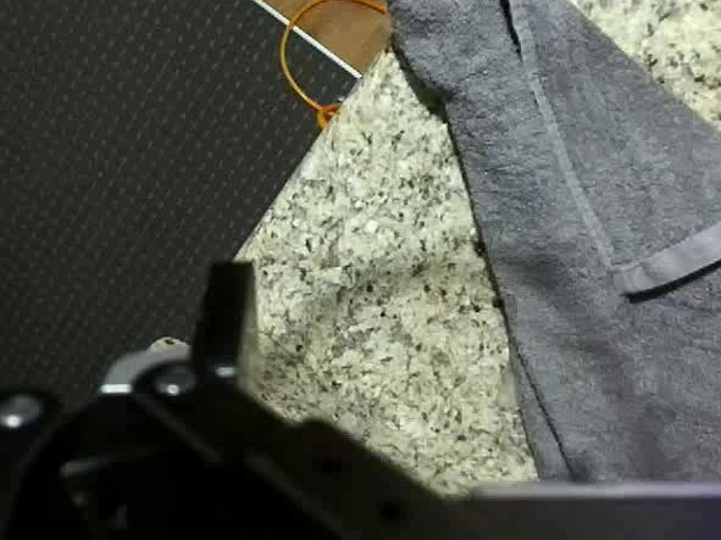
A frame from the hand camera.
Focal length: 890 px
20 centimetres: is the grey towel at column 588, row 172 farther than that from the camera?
Yes.
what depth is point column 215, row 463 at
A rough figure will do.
Estimated at 10 centimetres.
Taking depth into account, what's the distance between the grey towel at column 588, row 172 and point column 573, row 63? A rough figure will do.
approx 7 centimetres
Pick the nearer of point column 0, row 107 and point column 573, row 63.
Point column 573, row 63, by the look of it.
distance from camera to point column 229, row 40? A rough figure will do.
Maybe 149 centimetres.
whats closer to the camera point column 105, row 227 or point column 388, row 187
It looks like point column 388, row 187 is nearer.
